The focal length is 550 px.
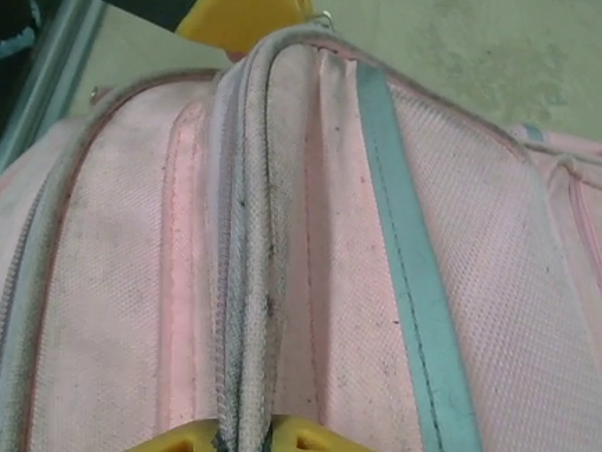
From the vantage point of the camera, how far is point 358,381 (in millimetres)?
113

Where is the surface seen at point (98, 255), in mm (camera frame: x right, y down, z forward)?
(-45, 6, 118)

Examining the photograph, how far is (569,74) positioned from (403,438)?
44.3 centimetres

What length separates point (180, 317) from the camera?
0.110 meters

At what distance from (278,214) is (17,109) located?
0.309 meters

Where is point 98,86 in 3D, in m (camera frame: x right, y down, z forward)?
(-0.139, -0.096, 0.367)

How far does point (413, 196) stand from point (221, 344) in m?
0.073

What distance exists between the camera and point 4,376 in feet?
0.321

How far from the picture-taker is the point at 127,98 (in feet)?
0.494

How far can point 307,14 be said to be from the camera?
186mm

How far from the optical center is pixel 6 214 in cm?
14.0

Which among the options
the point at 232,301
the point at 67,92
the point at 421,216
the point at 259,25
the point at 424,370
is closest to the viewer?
the point at 232,301

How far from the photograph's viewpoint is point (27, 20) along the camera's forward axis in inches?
13.74

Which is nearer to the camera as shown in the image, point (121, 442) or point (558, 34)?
point (121, 442)

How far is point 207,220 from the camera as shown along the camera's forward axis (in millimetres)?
117

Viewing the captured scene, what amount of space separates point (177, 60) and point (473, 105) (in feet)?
0.732

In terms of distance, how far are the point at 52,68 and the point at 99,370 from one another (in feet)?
1.068

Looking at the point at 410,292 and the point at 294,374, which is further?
the point at 410,292

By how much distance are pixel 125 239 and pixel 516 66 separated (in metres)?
0.425

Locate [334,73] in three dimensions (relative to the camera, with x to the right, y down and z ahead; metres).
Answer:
(0.009, -0.042, 0.154)

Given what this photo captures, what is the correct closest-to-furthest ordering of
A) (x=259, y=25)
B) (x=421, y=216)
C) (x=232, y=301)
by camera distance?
1. (x=232, y=301)
2. (x=421, y=216)
3. (x=259, y=25)

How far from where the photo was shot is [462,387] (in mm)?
118

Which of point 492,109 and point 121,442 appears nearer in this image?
point 121,442
